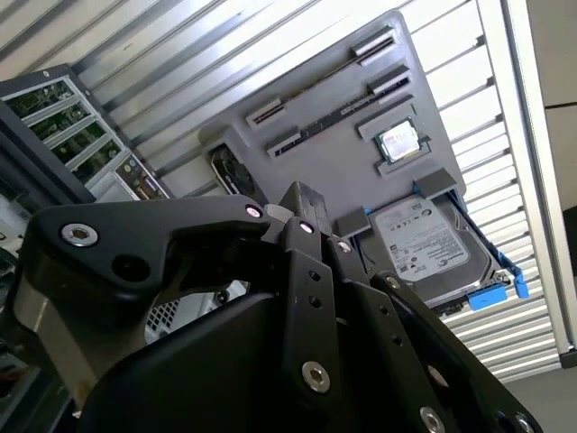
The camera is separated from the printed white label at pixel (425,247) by 31.6 cm.
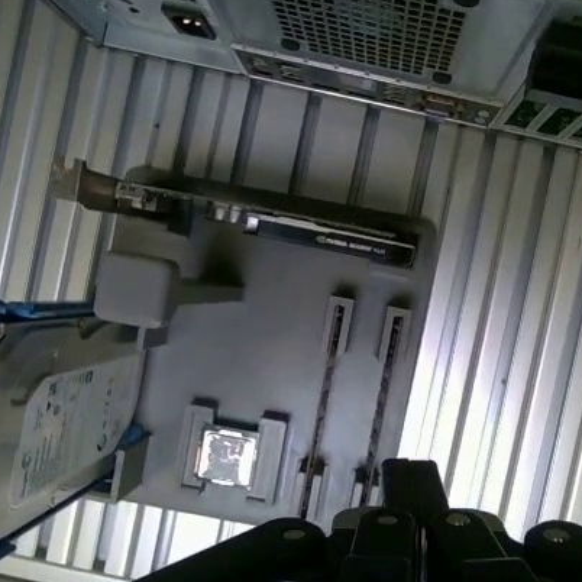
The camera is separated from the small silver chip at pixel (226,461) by 35.9 cm.
